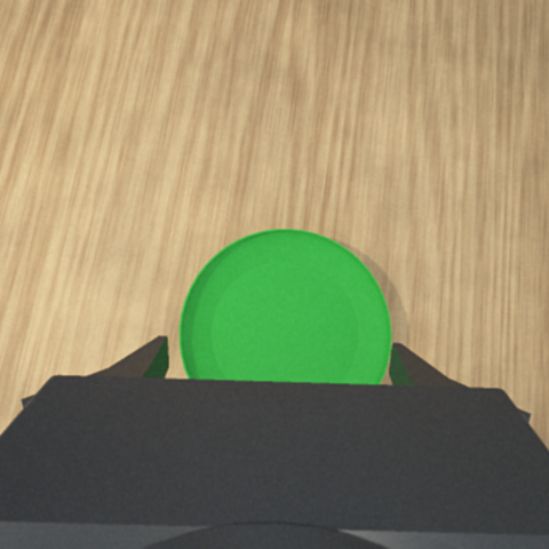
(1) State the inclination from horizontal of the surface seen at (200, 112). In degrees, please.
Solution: 0°
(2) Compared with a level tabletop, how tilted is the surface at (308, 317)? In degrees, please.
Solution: 0°
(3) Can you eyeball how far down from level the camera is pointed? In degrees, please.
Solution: 78°
